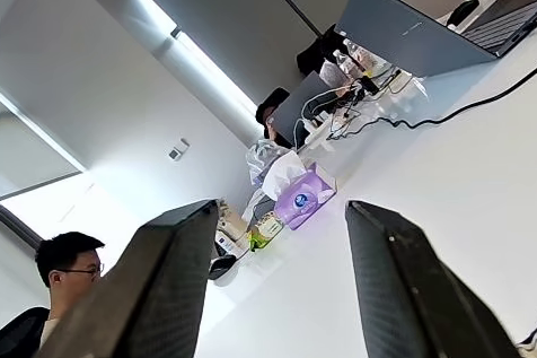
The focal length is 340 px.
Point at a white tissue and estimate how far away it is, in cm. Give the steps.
Pixel: (288, 167)
Edges: (263, 191), (299, 158)
Size in the image = √((299 − 263)² + (191 − 158)²) = 49 px
Physical size ≈ 10.6 cm
Distance = focal length × physical size ÷ size in the image = 340 × 10.6 ÷ 49 = 73.6 cm
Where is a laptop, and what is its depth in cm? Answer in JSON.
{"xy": [386, 26], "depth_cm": 60.4}
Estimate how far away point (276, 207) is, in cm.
68.7
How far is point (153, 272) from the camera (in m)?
0.064
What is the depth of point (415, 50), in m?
0.639
